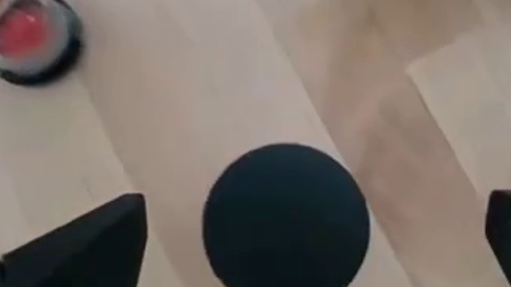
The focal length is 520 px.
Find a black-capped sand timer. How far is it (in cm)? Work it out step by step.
Pixel: (288, 227)
Opposite edges: (203, 228), (369, 228)
Apparent span = 369 - 203 = 166 px
True span: about 4.6 cm
Depth = focal length * true span / apparent span = 520 * 4.6 / 166 = 14.4 cm
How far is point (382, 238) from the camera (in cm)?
23.9
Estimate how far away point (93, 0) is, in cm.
25.4
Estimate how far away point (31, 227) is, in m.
0.239
